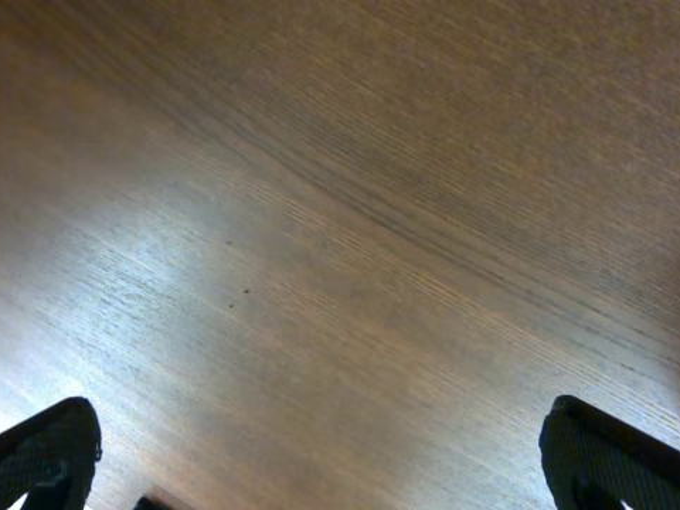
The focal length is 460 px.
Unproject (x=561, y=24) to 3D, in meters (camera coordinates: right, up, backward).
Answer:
(0.098, 0.102, -0.205)

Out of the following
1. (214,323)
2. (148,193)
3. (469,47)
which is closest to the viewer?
(469,47)

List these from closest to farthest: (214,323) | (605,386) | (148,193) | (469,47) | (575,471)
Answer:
(575,471)
(469,47)
(605,386)
(148,193)
(214,323)

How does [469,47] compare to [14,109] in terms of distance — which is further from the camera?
[14,109]

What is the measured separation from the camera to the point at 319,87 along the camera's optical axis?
24.2cm

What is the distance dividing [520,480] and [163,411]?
260 millimetres

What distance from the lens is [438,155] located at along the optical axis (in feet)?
0.779

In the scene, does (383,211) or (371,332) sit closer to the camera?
(383,211)

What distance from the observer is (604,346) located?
248mm

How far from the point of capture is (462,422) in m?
0.286

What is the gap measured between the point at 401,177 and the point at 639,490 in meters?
0.194

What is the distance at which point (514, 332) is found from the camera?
258mm

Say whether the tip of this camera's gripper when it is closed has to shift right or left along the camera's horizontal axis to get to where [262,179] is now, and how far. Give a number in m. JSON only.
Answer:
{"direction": "left", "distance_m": 0.042}

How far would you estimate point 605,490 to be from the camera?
78 mm

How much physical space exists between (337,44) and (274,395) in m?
0.227

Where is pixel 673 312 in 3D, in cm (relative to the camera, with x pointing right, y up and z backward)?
(16.7, -2.9, -23.3)

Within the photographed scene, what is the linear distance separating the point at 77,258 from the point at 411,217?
0.791 feet

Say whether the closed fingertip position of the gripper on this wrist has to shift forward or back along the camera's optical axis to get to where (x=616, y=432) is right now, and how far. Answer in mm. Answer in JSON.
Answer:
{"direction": "back", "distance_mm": 20}

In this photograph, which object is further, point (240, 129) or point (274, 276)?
point (274, 276)

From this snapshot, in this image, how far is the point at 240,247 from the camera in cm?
28.6

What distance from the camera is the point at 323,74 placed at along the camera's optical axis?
0.239 m

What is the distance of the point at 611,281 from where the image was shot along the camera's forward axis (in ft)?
0.773

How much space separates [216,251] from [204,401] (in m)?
0.123

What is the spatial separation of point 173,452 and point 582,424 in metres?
0.362

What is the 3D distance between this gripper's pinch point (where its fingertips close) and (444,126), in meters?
0.177

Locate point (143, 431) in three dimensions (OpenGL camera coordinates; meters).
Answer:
(-0.160, -0.144, -0.369)

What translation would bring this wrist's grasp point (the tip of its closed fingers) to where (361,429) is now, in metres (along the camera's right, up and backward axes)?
(0.018, -0.084, -0.214)
